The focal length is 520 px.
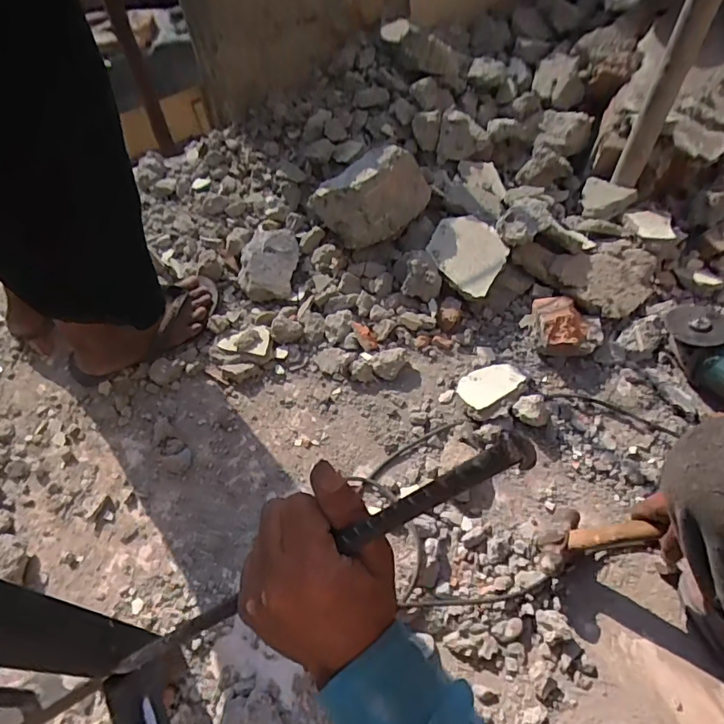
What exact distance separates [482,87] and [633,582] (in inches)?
37.24

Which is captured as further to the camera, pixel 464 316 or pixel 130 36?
pixel 130 36

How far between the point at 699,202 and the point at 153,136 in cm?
169.7

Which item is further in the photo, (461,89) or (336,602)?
(461,89)

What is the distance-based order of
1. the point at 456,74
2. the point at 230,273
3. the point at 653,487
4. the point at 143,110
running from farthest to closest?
1. the point at 143,110
2. the point at 456,74
3. the point at 230,273
4. the point at 653,487

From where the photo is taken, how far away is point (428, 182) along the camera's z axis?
93.8 cm

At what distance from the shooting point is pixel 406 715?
0.853ft

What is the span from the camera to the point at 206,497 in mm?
727

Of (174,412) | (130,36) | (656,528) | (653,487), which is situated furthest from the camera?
(130,36)

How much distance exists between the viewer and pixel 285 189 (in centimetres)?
97.9

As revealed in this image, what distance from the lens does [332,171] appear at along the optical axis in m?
1.023

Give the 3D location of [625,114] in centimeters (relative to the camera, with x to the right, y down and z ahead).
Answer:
(49.0, -46.0, 96.1)

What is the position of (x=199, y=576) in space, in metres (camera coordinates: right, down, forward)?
(-0.210, 0.278, 0.669)

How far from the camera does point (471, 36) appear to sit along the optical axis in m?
1.115

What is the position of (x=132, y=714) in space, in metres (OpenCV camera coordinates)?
(-0.202, 0.310, 0.455)

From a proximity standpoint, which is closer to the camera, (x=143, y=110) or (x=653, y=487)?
(x=653, y=487)

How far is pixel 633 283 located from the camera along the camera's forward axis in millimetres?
859

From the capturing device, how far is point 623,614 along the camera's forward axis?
623mm

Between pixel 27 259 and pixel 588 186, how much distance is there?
923 millimetres

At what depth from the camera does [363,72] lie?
109.1 centimetres

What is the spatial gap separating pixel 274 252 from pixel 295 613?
0.736m

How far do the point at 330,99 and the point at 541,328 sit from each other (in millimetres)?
660

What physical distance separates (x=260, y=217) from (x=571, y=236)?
56.2 centimetres
